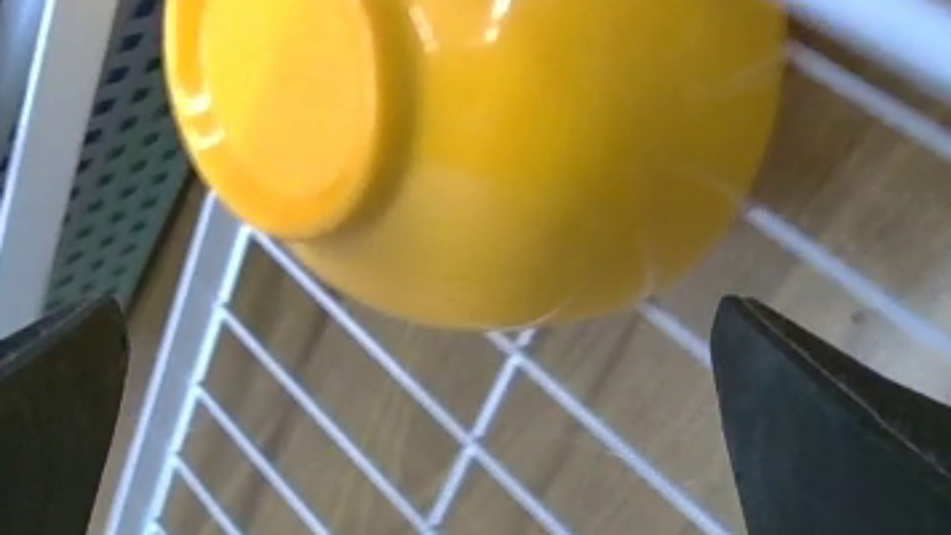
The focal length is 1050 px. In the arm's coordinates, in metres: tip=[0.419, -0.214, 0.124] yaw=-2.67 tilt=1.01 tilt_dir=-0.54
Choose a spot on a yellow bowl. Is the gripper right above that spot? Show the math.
Yellow bowl: at (492, 100)
Going straight down, the gripper lands at: (522, 299)
Offset right in the picture ≈ 0.009 m (as if seen from straight overhead; perspective puts the point's pixel left of the landing spot)
Offset up in the picture ≈ 0.031 m
Picture right, in the arm's axes = (cos(yaw), sin(yaw)) = (cos(-2.67), sin(-2.67)) = (-0.891, -0.454)
Picture up, in the arm's axes = (-sin(yaw), cos(yaw)) = (0.454, -0.891)
Move = offset right × picture right + offset up × picture up = 0.009 × (-0.891, -0.454) + 0.031 × (0.454, -0.891) = (0.006, -0.032) m
Target = tip + move = (0.419, -0.214) + (0.006, -0.032) = (0.425, -0.246) m
Distance to move = √(0.006² + (-0.032)²) = 0.033 m
Lined up (within 0.02 m)? 0.033 ≥ 0.02, so no
